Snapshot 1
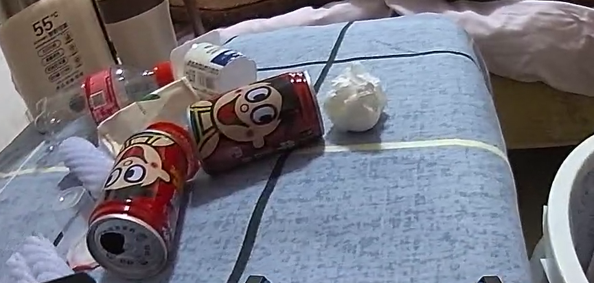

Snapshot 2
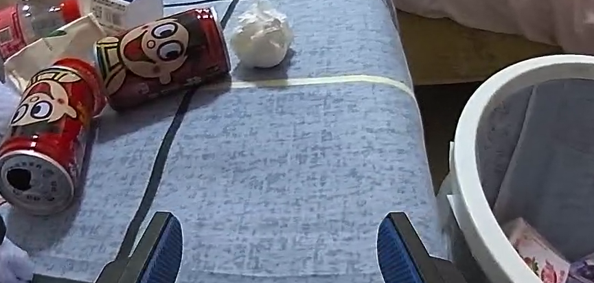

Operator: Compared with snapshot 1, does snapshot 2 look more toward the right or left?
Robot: Right.
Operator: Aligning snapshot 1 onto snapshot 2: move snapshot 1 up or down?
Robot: Up.
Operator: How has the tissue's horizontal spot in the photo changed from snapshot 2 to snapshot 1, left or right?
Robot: Right.
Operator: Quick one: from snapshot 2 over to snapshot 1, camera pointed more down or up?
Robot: Up.
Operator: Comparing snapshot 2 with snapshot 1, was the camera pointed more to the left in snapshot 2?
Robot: No.
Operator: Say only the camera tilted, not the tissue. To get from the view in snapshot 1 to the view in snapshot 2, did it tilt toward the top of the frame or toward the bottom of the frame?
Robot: Toward the bottom of the frame.
